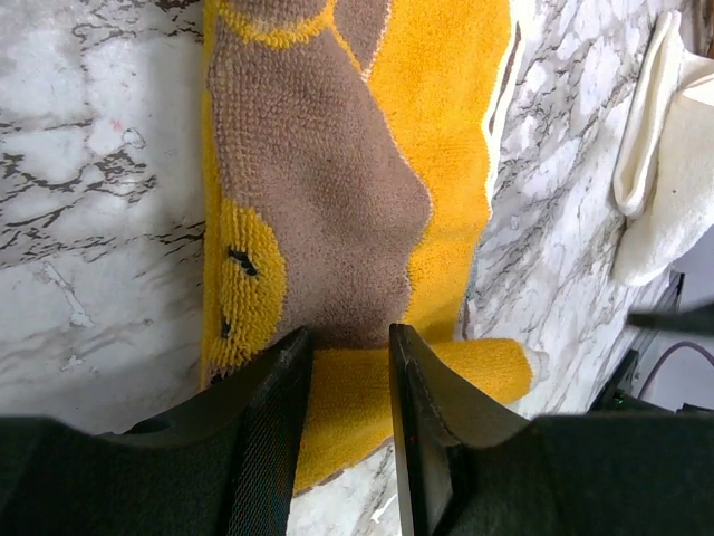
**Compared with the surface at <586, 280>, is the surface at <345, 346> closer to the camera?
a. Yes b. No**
a.

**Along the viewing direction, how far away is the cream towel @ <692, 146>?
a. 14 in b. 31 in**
a.

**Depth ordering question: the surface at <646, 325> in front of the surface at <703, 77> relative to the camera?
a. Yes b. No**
a.

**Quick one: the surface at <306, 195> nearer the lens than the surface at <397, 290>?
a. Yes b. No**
a.

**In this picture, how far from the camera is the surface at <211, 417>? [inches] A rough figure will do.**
3 in.

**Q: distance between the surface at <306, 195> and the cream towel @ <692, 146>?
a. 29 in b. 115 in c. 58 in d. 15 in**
d.

